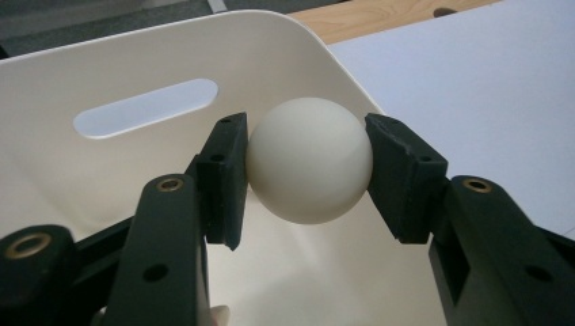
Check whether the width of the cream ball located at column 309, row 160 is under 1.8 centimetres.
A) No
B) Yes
A
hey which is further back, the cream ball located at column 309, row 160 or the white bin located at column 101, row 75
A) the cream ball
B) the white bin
B
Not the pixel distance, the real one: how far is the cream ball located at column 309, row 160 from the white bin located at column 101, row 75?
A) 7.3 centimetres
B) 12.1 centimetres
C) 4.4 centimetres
B
